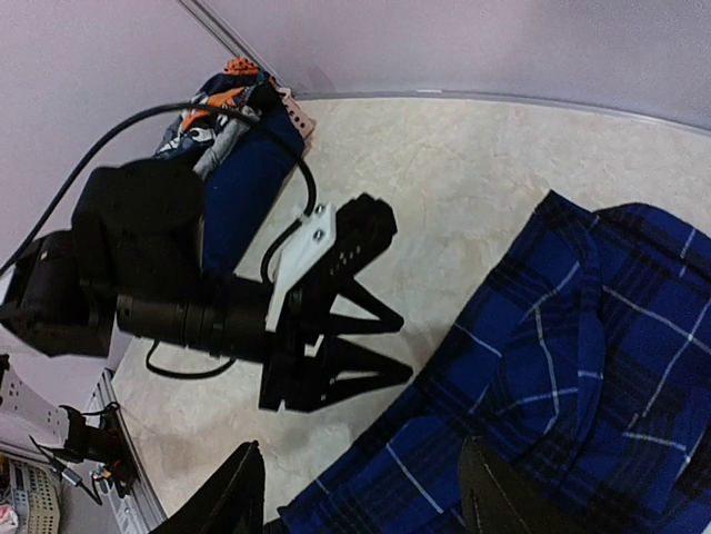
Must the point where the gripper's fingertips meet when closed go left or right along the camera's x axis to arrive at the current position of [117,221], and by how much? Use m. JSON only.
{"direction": "left", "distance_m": 0.112}

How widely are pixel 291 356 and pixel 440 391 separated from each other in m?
0.146

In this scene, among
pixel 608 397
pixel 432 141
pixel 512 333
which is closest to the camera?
pixel 608 397

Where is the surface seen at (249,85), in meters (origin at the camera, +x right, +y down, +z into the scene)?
(-0.169, -0.282, 0.530)

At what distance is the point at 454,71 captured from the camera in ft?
1.493

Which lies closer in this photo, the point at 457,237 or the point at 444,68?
the point at 457,237

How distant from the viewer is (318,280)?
21.1cm

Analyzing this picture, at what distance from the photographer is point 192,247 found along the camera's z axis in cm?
18.0

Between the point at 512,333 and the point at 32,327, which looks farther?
the point at 512,333

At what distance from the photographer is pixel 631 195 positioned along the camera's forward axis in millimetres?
281

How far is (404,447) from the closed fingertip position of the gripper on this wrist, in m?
0.184

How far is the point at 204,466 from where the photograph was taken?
0.412 meters

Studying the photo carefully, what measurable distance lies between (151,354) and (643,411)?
2.286 feet

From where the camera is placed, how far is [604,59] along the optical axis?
0.290m

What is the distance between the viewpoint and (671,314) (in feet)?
0.674

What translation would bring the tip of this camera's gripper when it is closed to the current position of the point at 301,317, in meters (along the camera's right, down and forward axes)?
(-0.035, -0.022, 0.133)

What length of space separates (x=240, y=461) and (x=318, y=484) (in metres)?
0.247

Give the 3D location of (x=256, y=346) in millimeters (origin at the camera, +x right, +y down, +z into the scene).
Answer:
(-64, 50, 229)

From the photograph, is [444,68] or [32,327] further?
[444,68]

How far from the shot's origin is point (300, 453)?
351 mm

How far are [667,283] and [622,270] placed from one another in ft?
0.128

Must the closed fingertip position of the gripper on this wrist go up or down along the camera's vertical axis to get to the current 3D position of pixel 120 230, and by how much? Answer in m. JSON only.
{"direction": "up", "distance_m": 0.069}

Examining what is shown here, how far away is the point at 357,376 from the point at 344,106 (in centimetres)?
49.1

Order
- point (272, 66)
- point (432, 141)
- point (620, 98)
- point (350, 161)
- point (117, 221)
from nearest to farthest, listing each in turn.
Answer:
1. point (117, 221)
2. point (620, 98)
3. point (432, 141)
4. point (350, 161)
5. point (272, 66)

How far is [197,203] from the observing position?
171mm

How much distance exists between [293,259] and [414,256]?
0.200 m

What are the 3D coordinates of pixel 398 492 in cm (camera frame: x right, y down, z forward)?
(2.8, 15.6, 22.9)
